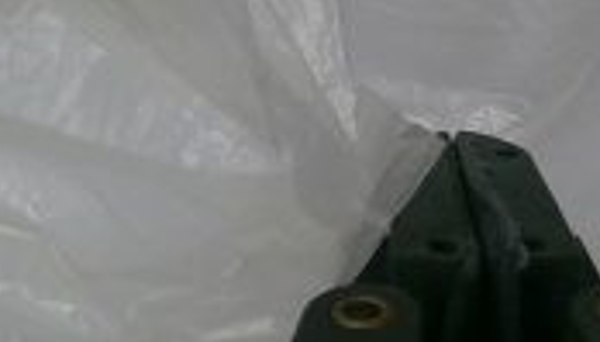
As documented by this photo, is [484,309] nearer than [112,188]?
Yes

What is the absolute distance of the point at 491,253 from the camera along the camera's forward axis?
87 mm

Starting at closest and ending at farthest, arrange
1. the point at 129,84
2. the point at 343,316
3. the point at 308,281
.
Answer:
the point at 343,316
the point at 308,281
the point at 129,84

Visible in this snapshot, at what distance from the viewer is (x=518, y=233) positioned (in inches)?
3.24

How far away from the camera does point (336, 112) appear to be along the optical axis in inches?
5.73

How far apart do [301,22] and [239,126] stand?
0.028 metres

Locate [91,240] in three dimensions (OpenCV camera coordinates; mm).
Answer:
(-37, 13, 142)

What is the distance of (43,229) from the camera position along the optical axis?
145 millimetres

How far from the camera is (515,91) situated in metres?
0.138

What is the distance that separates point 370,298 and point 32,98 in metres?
0.110

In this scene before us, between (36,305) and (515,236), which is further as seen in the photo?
(36,305)

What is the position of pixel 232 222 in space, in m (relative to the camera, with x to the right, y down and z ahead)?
(-0.012, 0.009, 0.139)

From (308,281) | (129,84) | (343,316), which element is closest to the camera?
(343,316)

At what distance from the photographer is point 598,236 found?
0.132m

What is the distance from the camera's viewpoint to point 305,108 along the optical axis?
0.487 feet

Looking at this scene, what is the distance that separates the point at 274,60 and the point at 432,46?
1.29 inches

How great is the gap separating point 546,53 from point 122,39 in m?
0.089

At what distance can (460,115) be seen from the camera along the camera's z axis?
137 mm

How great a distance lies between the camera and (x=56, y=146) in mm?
155

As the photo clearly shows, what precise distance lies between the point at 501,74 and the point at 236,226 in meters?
0.058

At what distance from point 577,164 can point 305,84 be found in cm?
5.6

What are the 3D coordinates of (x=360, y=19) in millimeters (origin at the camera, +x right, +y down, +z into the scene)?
(13, -32, 159)
